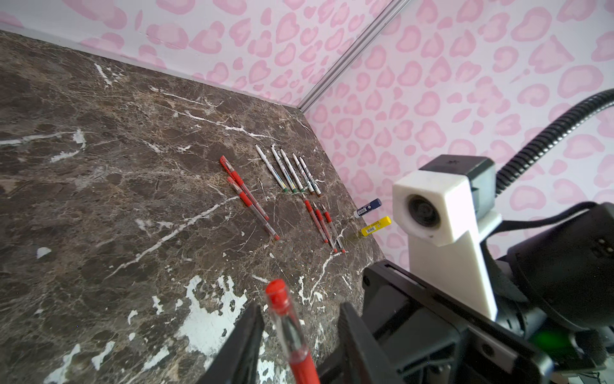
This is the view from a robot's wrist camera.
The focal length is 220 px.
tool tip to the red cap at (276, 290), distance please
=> roughly 1.6 centimeters
